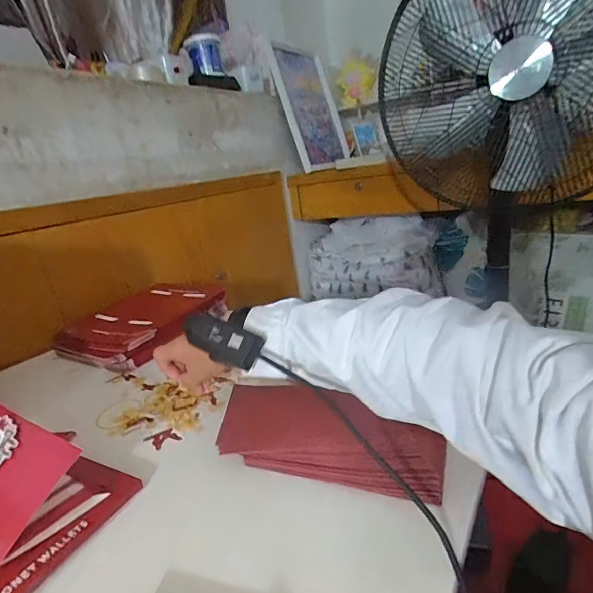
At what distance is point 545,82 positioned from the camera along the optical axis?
0.690 metres

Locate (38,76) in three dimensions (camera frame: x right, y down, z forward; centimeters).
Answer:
(-47.3, -40.2, 71.3)

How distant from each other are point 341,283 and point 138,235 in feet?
2.567

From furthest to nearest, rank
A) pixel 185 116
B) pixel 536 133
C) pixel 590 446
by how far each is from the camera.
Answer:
pixel 185 116 > pixel 536 133 > pixel 590 446

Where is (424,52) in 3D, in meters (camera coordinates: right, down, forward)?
(0.248, -0.470, 0.752)

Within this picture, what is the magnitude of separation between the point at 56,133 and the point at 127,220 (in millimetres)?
208

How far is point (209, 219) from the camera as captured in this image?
1127 millimetres

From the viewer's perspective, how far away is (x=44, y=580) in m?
0.284

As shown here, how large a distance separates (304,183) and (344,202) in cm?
16.0

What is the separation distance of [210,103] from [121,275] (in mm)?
550

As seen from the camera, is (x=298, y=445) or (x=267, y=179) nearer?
(x=298, y=445)

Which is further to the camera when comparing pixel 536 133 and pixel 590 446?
pixel 536 133

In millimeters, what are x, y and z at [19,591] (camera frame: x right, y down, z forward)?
(-196, 208, 275)

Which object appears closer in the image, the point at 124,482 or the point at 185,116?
the point at 124,482

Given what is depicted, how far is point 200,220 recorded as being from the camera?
3.564ft

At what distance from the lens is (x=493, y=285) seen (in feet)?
4.324

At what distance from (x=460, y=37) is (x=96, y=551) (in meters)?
0.915

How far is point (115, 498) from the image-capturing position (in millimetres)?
350

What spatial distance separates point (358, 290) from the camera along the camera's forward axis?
4.666ft

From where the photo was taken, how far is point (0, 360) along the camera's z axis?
703mm

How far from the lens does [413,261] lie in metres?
1.349

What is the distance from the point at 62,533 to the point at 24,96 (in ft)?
2.422

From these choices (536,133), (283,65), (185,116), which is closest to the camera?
(536,133)
